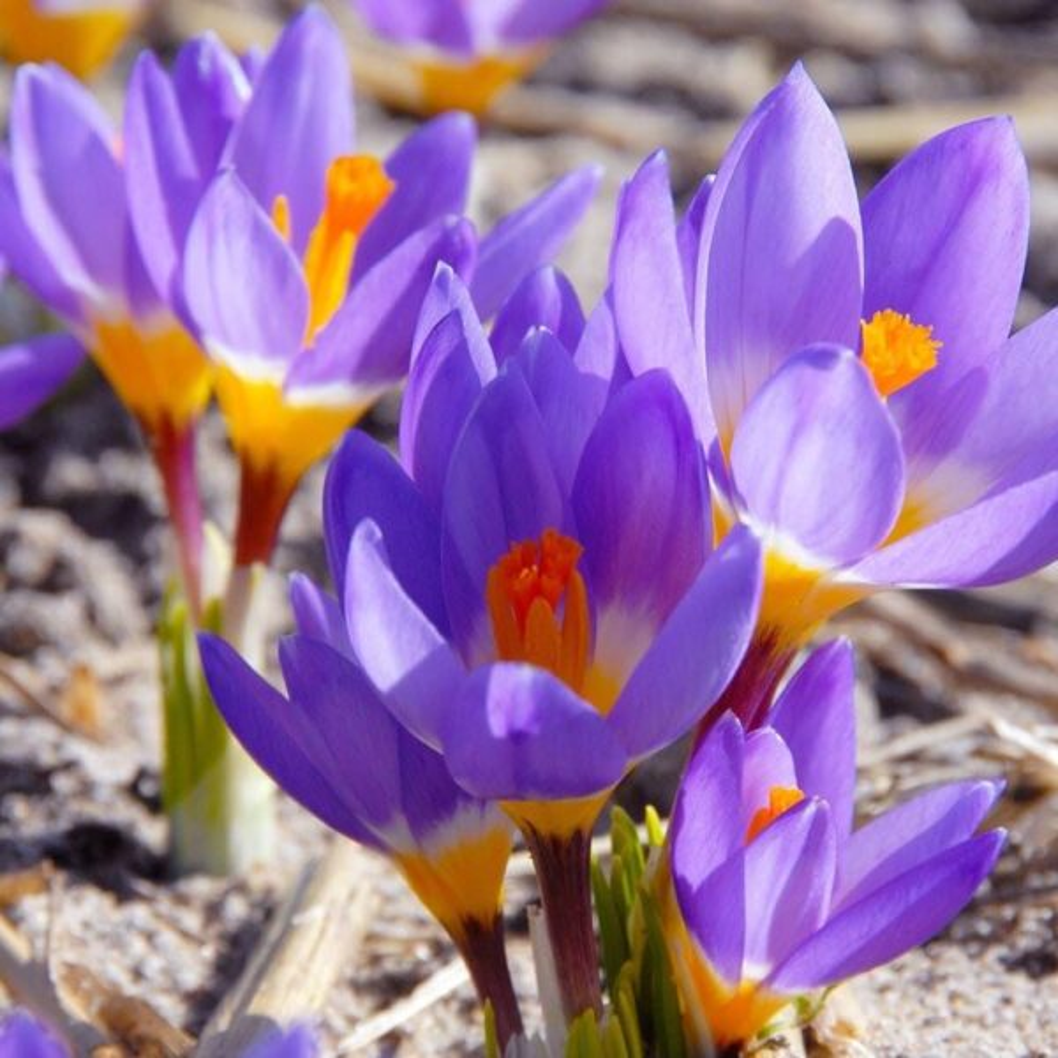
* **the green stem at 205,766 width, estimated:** 1.1 centimeters
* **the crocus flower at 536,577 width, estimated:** 3.8 centimeters
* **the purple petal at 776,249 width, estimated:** 1.5 centimeters
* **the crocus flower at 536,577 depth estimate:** 31.9 centimeters
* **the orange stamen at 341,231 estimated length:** 2.2 centimeters
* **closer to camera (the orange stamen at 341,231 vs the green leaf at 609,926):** The green leaf
